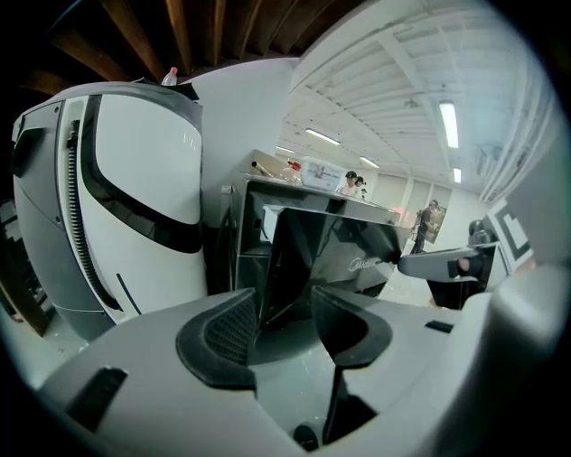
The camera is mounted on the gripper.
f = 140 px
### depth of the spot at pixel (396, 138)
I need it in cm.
239 centimeters.

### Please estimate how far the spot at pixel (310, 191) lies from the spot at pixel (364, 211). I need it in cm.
16 centimeters.

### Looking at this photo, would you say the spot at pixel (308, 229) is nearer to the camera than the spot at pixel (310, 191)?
Yes.

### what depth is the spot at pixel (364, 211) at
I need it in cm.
31 centimeters.

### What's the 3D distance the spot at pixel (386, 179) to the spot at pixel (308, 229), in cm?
679 centimeters.

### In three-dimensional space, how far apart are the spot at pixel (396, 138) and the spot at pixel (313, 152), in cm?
299 centimeters.

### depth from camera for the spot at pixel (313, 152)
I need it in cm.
480 centimeters.

